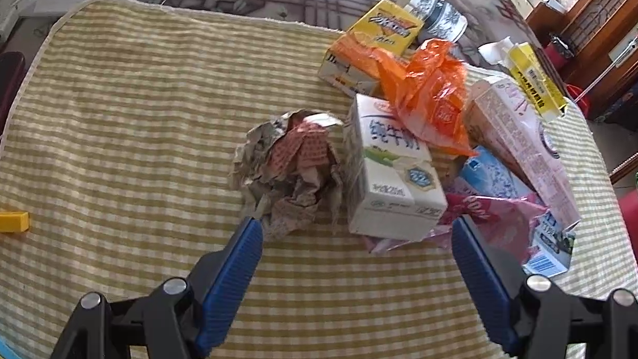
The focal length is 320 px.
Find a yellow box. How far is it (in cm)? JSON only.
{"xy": [382, 36], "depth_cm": 30.7}
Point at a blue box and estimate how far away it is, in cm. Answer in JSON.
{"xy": [496, 181], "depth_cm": 25.2}
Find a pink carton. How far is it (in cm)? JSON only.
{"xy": [517, 134], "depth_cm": 26.2}
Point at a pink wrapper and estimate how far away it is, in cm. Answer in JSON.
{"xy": [491, 223], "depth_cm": 21.6}
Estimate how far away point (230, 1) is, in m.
0.322
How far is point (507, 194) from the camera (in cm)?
24.9
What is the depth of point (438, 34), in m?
0.403
